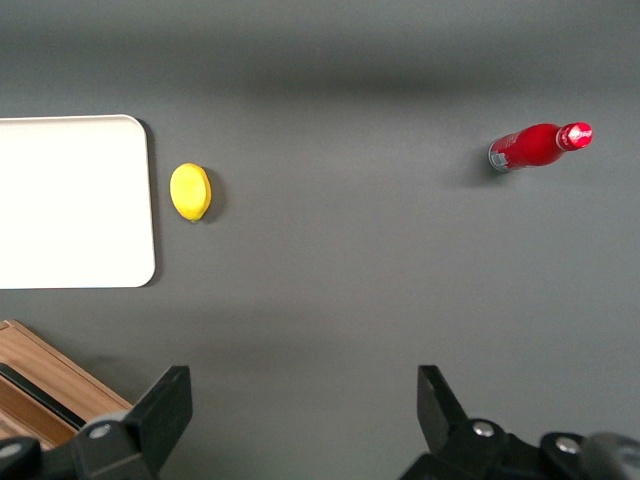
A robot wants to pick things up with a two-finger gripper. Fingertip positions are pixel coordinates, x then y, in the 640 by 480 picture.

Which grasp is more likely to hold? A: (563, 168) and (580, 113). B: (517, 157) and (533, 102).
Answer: A

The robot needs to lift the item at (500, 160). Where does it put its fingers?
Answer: [[544, 120], [575, 165]]

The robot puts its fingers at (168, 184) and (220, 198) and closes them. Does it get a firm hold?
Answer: Yes

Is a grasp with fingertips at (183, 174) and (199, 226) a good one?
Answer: No

